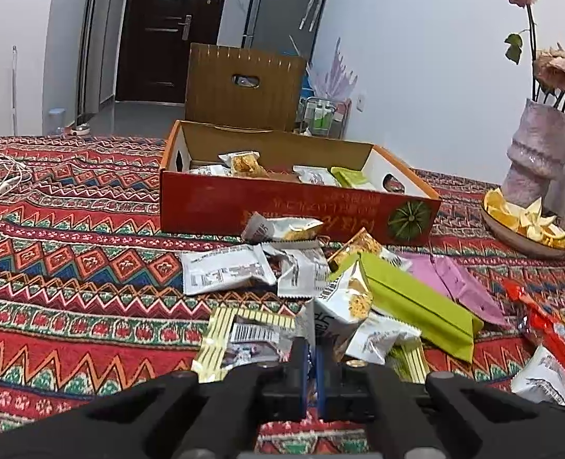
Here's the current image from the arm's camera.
Query: Out of point (470, 15) and point (293, 138), which one is the farther away?
1. point (470, 15) 2. point (293, 138)
Result: 1. point (470, 15)
Query: Estimate the camera's range to point (391, 356).
1. 8in 2. 11in
Result: 2. 11in
Query: What's the depth of point (96, 18) in this frame?
1. 71in 2. 42in 3. 123in 4. 210in
Result: 3. 123in
Query: Point (151, 27) is it farther from camera than point (89, 139)?
1. No 2. Yes
Result: 2. Yes
Query: Report the depth value at point (158, 88).
1. 87in 2. 123in 3. 172in 4. 62in
Result: 3. 172in
